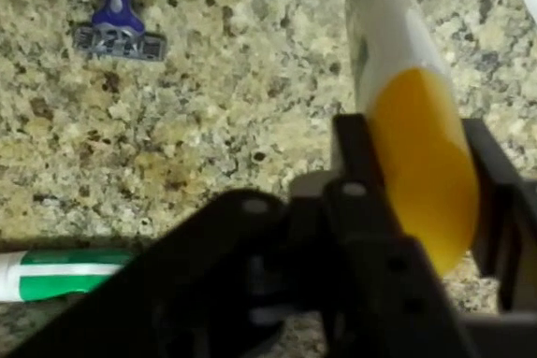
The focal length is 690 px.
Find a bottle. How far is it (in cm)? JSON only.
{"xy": [399, 73], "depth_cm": 16.4}
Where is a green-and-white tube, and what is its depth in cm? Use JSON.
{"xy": [37, 274], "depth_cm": 33.8}
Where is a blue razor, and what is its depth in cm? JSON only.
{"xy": [112, 35], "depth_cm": 29.1}
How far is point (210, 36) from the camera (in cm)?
30.3
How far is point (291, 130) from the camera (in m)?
0.32
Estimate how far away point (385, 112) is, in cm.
15.4
